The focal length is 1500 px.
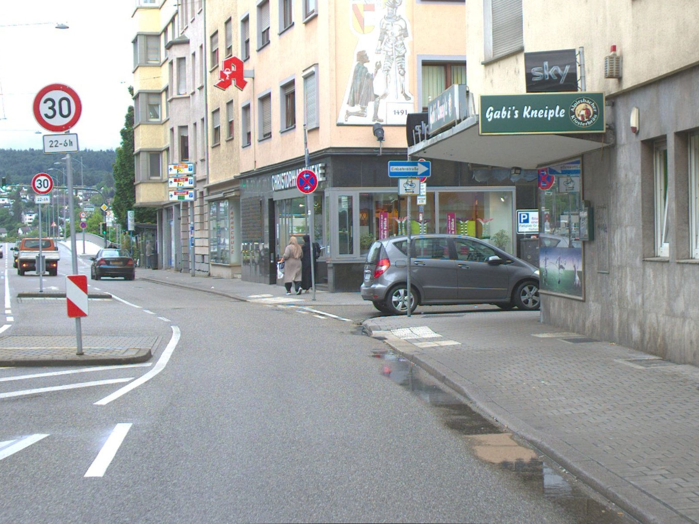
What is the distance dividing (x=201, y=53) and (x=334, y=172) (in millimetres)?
30950

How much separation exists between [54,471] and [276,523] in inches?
91.0

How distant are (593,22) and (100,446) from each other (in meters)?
11.0

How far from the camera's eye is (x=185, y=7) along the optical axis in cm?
7631

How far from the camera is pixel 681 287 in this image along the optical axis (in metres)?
16.4

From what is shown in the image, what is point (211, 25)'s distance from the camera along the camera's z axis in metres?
66.3

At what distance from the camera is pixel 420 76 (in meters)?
40.1

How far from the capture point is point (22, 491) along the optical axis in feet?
30.1

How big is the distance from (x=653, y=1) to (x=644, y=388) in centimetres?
504

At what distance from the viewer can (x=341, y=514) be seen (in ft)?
27.8

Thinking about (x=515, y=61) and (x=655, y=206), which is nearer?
(x=655, y=206)

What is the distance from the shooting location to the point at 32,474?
989cm

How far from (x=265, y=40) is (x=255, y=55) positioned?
97.7 inches

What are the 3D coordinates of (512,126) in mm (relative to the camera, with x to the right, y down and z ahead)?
(2029, -1675, 18646)

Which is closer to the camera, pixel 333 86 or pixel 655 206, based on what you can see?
pixel 655 206

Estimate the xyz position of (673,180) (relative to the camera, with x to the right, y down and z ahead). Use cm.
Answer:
(379, -95, 1753)

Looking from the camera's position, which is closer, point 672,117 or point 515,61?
point 672,117

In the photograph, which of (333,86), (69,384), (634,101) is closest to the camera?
(69,384)

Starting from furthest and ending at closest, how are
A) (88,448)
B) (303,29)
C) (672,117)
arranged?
(303,29)
(672,117)
(88,448)

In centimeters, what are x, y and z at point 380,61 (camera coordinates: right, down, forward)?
(83, -531, 3985)

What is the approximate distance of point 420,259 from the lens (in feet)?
92.0

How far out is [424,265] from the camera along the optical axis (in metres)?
29.3

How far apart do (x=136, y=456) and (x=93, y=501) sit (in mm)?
1884
